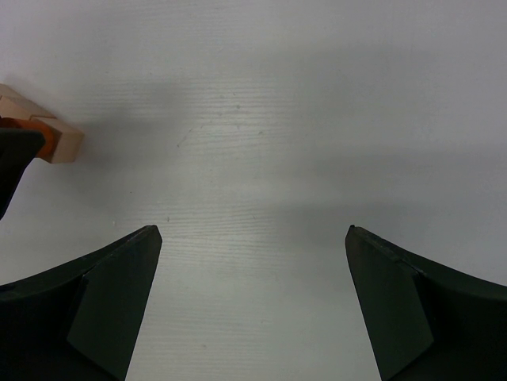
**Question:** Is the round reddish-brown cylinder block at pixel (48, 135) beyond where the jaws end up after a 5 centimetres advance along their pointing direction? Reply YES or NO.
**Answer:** YES.

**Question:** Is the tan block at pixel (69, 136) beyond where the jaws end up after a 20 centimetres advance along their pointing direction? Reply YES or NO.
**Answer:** NO.

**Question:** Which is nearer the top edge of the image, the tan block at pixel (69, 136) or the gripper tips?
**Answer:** The tan block at pixel (69, 136).

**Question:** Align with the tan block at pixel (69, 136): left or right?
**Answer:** Left.

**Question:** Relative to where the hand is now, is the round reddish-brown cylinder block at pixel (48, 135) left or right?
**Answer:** Left.

